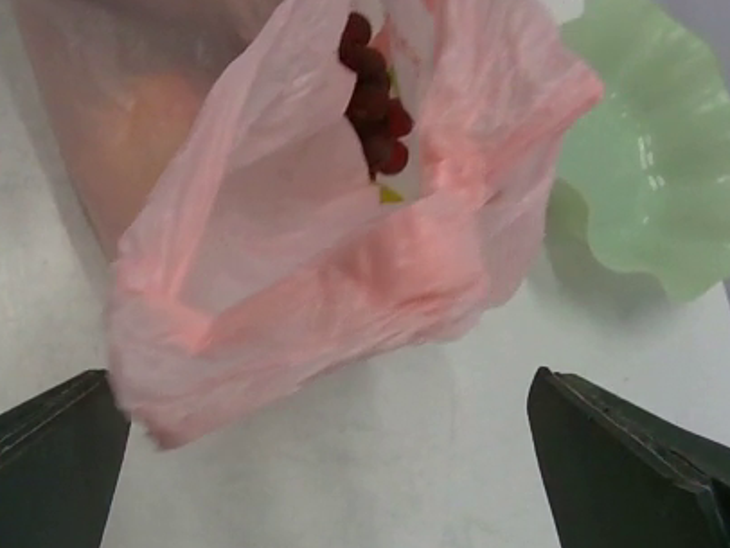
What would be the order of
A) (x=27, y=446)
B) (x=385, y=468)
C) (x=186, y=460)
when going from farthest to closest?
(x=385, y=468)
(x=186, y=460)
(x=27, y=446)

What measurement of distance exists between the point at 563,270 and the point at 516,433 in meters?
0.13

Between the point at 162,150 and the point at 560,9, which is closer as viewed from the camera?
the point at 162,150

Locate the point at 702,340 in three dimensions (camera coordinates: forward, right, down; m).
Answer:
(0.590, 0.275, 0.055)

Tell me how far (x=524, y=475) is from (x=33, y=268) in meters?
0.32

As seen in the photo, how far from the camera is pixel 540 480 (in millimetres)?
471

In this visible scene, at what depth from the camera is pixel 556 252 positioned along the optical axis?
52.2cm

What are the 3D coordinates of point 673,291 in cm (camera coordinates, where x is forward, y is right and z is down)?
(48.9, 20.8, 1.2)

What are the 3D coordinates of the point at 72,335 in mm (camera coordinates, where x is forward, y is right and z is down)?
(338, -143, 30)

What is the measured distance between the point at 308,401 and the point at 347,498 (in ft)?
0.20

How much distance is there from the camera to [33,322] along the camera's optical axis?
0.33 metres

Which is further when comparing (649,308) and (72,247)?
(649,308)

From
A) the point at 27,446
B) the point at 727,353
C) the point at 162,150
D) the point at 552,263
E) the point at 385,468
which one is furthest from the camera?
the point at 727,353

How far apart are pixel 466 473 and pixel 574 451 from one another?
1.082 ft

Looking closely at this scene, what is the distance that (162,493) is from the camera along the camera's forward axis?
345 millimetres

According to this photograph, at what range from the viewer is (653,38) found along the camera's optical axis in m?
0.55

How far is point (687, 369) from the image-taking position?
57.3cm

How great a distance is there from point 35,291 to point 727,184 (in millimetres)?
502

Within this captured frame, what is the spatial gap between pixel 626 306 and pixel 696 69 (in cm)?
19.3

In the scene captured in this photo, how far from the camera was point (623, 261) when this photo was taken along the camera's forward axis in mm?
478

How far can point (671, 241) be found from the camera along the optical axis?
0.55 m

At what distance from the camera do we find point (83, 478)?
12.3 cm

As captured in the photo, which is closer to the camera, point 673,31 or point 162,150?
point 162,150
